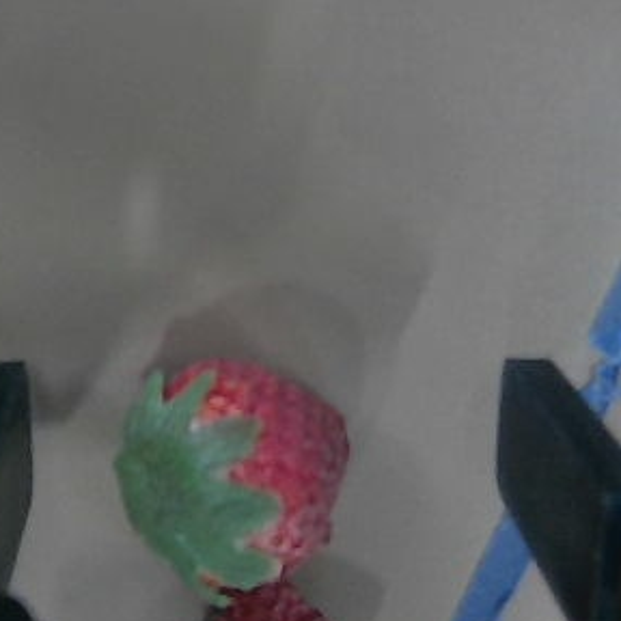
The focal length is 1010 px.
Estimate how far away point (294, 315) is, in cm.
15.1
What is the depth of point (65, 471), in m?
0.161
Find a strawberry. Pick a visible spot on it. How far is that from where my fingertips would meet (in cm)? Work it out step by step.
Where the fingertips would meet: pixel (264, 409), depth ≈ 15.9 cm
Strawberry: pixel (233, 453), depth ≈ 13.1 cm
Ahead = object depth - fingertip depth = 13.1 - 15.9 = -2.8 cm
Right of the fingertips ≈ -0.6 cm
Down from the fingertips ≈ -0.1 cm
Straight-line distance = √(ahead² + right² + down²) = √((-2.8)² + (-0.6)² + (-0.1)²) = 2.9 cm
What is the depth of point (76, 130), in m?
0.133
